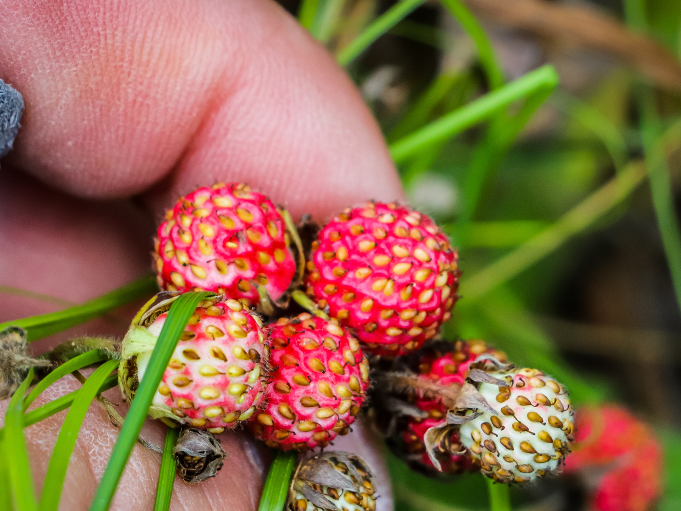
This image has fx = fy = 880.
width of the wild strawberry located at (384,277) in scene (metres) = 0.012
